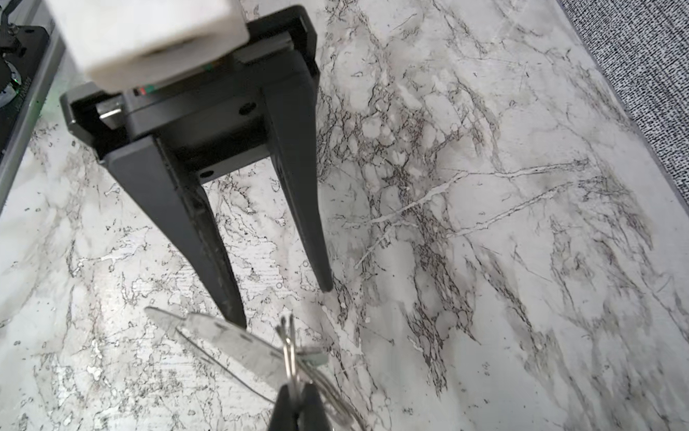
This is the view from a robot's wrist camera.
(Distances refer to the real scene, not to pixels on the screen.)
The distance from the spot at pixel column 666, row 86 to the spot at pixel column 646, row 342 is 31.7cm.
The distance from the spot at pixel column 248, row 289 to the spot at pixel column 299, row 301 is 4.6cm.
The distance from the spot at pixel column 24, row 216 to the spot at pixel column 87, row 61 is 33.5cm.
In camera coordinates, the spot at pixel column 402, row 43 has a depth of 48.4cm.
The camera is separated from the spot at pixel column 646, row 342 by 35.1cm.
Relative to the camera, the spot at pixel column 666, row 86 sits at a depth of 48.5cm.
